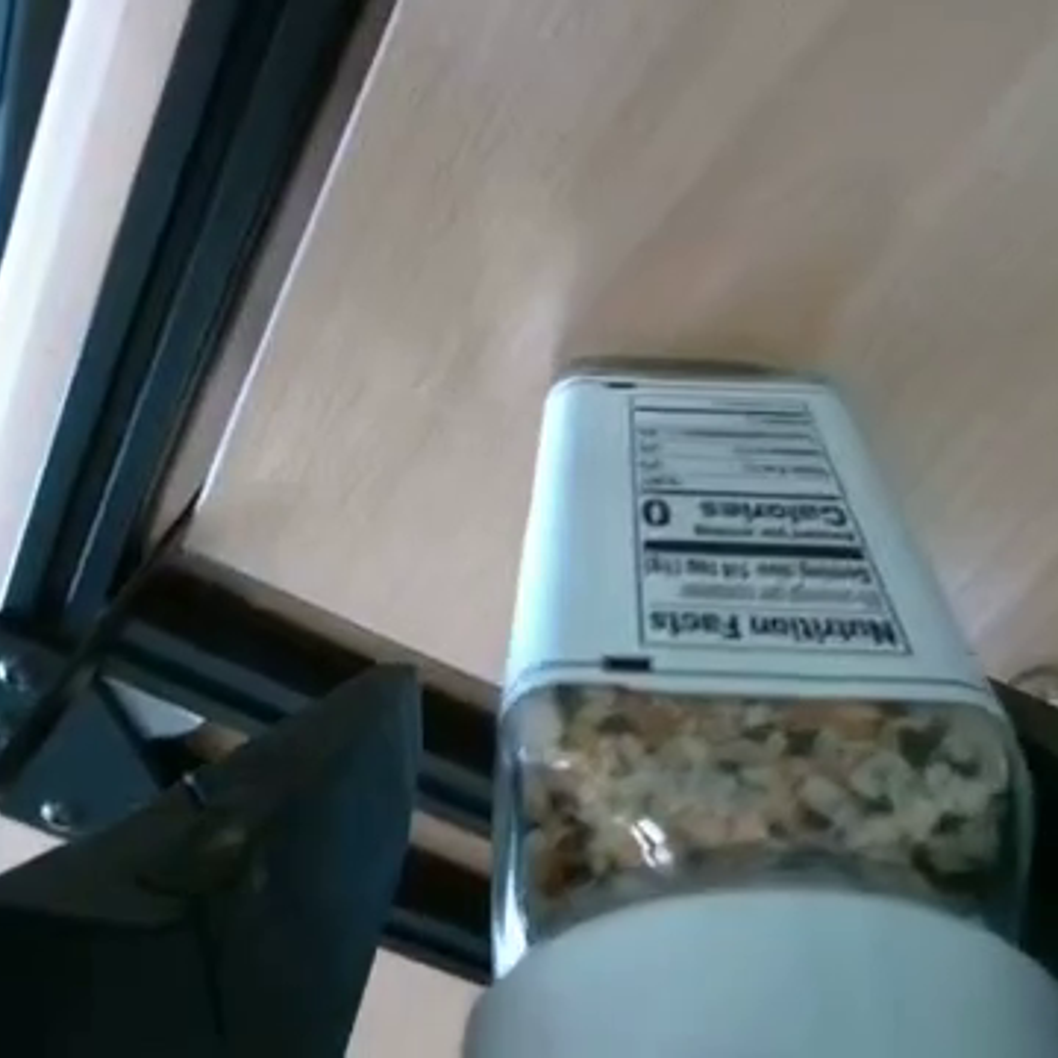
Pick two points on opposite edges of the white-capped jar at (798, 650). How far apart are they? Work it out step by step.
Physical size ≈ 4.0 cm
Edges: (507, 674), (961, 638)
Apparent size = sqrt((961 - 507)^2 + (674 - 638)^2) = 455 px
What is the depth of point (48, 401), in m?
0.175
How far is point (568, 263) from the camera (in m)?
0.131
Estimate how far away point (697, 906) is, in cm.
6.5
